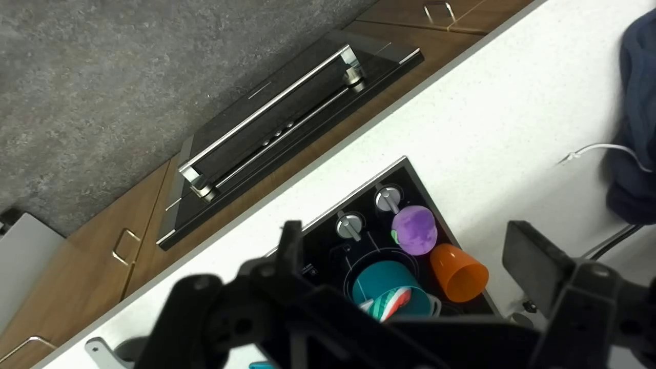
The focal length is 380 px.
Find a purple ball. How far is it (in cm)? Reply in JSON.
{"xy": [413, 223], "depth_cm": 55.2}
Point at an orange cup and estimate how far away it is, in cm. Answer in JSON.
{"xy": [461, 273], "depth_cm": 61.7}
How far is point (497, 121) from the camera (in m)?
0.57
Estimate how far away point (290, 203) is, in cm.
55.6
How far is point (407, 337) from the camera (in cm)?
8.2
